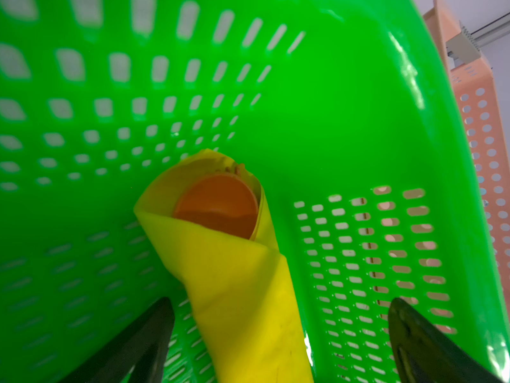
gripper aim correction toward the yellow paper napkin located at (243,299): left by 1.5 cm; up by 1.1 cm
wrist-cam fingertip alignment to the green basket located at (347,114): right by 2.7 cm; up by 7.3 cm
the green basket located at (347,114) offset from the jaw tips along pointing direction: 2.9 cm
